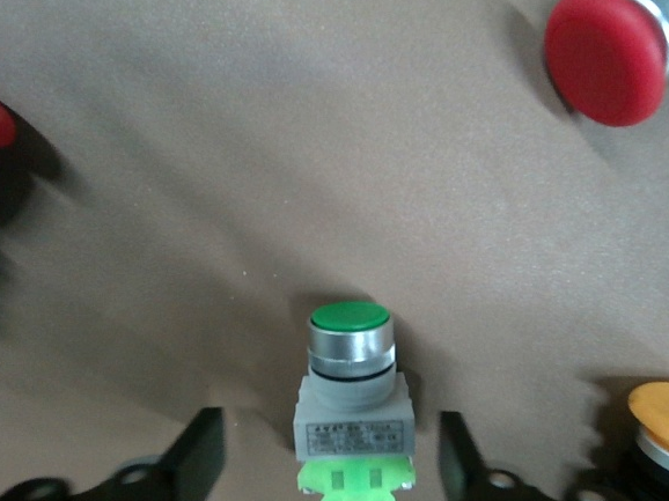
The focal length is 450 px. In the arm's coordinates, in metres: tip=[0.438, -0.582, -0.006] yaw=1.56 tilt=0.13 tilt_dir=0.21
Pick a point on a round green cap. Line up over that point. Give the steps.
Round green cap: at (351, 316)
Spot straight below the gripper: (331, 444)
Error right in the picture: about 0.008 m
Error up in the picture: about 0.054 m
Picture right, in the arm's axes = (cos(yaw), sin(yaw)) = (cos(1.56), sin(1.56)) = (0.011, 1.000)
Picture up, in the arm's axes = (-sin(yaw), cos(yaw)) = (-1.000, 0.011)
Move = error right * picture right + error up * picture up = 0.008 * (0.011, 1.000) + 0.054 * (-1.000, 0.011) = (-0.054, 0.009) m
New position = tip + move = (0.438, -0.582) + (-0.054, 0.009) = (0.384, -0.573) m
Distance to move = sqrt((-0.054)^2 + 0.009^2) = 0.055 m
Lined up before the move (within 0.02 m)? 0.055 >= 0.02, so no
